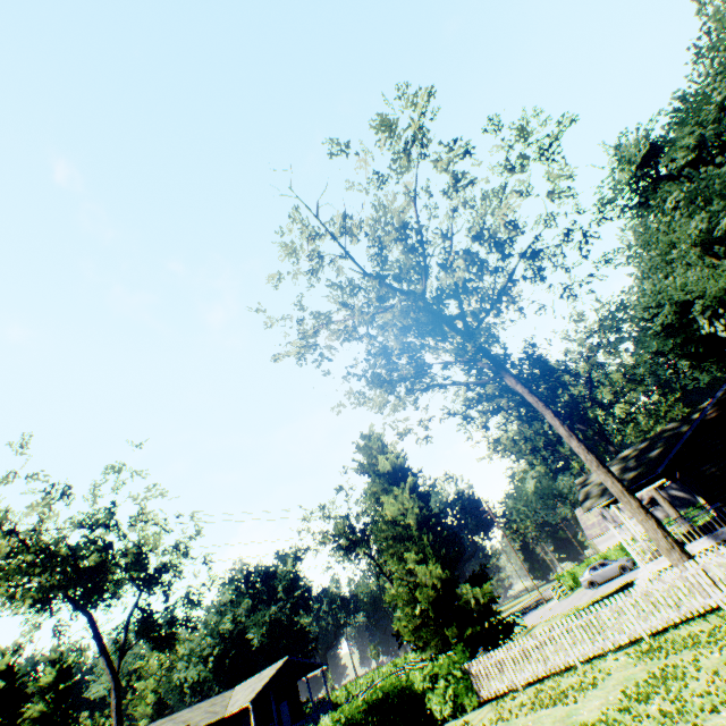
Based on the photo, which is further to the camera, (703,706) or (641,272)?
(641,272)

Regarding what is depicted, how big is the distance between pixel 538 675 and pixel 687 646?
590cm

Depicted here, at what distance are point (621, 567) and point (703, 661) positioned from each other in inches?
1144

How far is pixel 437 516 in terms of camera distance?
25.0m

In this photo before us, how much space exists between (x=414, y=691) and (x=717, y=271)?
3089 cm

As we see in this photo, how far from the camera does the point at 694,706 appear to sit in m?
7.02

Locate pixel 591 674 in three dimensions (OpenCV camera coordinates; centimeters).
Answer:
(732, 997, 1162)

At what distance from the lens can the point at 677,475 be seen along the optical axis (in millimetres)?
29906

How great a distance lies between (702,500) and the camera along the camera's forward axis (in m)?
27.9

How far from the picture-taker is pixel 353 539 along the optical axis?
50.6 meters

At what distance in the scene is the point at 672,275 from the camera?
26922mm

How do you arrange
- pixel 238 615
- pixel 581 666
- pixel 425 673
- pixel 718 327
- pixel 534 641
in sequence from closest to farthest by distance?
1. pixel 581 666
2. pixel 534 641
3. pixel 425 673
4. pixel 718 327
5. pixel 238 615

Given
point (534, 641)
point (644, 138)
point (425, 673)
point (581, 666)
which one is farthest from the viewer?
point (644, 138)

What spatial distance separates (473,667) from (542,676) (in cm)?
262

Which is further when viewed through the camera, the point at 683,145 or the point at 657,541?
the point at 683,145

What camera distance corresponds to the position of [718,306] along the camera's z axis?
23688 mm

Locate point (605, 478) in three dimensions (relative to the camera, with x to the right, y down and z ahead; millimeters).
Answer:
(10008, 4758, 15000)

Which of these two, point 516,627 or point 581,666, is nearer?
point 581,666

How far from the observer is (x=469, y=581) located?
2325cm

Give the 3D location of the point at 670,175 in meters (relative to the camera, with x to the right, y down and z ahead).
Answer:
(23.97, -14.61, 28.25)

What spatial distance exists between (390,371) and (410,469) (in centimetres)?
848

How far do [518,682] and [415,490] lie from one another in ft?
40.2

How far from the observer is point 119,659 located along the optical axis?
81.9 ft
